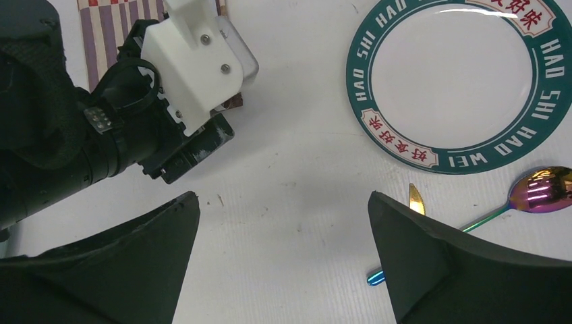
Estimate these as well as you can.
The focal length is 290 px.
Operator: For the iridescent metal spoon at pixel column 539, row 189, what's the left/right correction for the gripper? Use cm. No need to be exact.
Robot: Just about 23cm to the right.
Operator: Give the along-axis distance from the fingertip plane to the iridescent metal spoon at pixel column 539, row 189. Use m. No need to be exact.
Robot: Still 0.07m.
